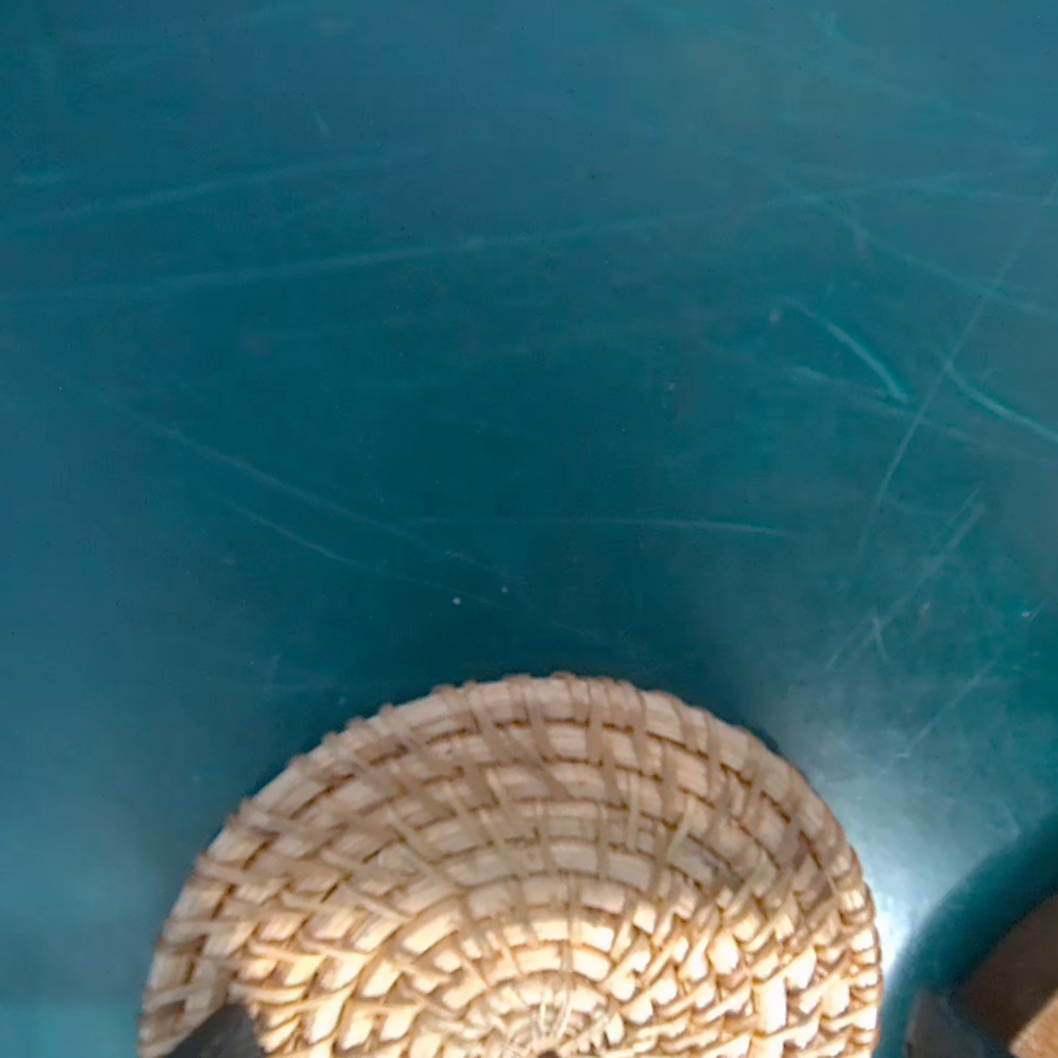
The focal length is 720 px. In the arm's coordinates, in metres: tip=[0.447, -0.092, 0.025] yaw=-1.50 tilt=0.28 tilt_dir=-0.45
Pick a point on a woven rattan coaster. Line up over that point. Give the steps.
Woven rattan coaster: at (534, 908)
Where the gripper would land: (584, 965)
Offset right in the image ≈ -0.006 m
Offset up in the image ≈ 0.008 m
Image right, in the arm's axes = (cos(yaw), sin(yaw)) = (cos(-1.50), sin(-1.50)) = (0.071, -0.997)
Image up, in the arm's axes = (-sin(yaw), cos(yaw)) = (0.997, 0.071)
Move = offset right × image right + offset up × image up = -0.006 × (0.071, -0.997) + 0.008 × (0.997, 0.071) = (0.008, 0.007) m
Goal = tip + move = (0.447, -0.092) + (0.008, 0.007) = (0.455, -0.085) m
Length of the move = √(0.008² + 0.007²) = 0.011 m
Lined up to begin with (within 0.02 m)? 0.011 < 0.02, so yes
